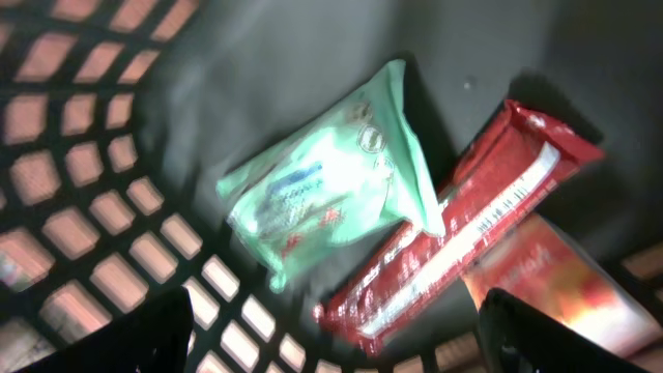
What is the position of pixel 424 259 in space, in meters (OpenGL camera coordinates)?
(0.050, -0.041, -0.188)

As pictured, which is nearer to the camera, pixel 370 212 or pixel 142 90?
pixel 370 212

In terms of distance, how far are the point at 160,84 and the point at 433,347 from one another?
23.2cm

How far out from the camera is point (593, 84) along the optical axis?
0.530 feet

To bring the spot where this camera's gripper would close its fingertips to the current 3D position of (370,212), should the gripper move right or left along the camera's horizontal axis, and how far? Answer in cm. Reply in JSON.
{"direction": "right", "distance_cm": 1.9}

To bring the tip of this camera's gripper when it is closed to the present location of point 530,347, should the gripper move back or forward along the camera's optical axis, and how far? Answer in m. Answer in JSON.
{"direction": "back", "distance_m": 0.023}

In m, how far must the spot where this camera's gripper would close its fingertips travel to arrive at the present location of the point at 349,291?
0.122

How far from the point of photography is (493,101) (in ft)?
0.568

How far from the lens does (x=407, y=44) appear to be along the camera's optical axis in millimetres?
174

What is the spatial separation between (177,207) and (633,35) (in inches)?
10.23

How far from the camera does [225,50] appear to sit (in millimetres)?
193

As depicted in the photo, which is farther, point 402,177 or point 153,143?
point 153,143

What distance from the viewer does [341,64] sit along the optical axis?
183mm

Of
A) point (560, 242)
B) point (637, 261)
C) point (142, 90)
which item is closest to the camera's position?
point (560, 242)

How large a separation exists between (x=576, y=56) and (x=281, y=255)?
17.7 centimetres

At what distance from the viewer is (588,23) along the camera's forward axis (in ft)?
0.510

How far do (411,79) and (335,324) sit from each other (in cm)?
15.7

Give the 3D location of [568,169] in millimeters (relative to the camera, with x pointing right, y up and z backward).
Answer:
(111, 8, -157)

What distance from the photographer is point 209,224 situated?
224mm

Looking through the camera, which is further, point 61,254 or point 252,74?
point 252,74

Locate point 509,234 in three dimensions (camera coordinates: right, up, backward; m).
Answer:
(0.088, -0.024, -0.169)

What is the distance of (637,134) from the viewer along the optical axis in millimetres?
164

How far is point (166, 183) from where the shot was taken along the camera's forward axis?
21.7 centimetres

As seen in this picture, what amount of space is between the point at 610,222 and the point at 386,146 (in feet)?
0.430

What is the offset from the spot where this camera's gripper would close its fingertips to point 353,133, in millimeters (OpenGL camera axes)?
(10, 59, -64)

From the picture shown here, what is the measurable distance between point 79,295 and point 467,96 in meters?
0.212

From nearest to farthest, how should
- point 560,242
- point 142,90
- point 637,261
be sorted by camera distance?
point 560,242 < point 637,261 < point 142,90
